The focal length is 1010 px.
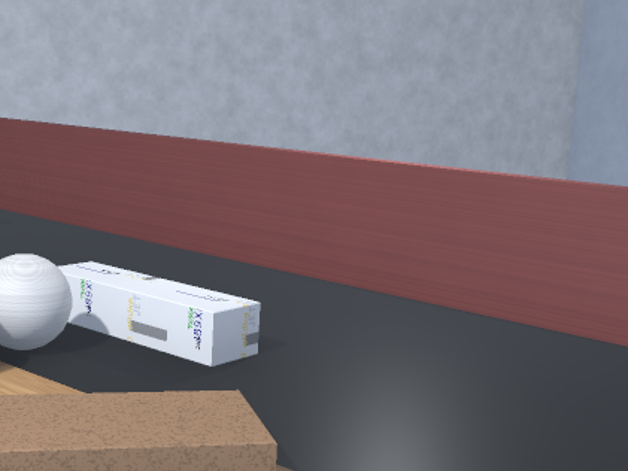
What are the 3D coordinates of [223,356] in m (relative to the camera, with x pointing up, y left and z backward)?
(-0.083, 0.062, -0.684)

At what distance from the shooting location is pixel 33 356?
0.668 m

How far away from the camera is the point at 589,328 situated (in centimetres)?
84.7

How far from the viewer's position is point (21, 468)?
1.468 ft

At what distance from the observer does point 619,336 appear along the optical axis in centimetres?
83.3

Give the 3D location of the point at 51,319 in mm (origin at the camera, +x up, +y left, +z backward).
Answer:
(-57, 176, -662)

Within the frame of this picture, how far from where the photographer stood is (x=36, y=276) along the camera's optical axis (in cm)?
65.8

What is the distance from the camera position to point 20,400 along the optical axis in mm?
511

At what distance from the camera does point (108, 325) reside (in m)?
0.734

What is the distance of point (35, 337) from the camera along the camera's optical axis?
0.661 meters

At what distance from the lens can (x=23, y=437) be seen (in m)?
0.461
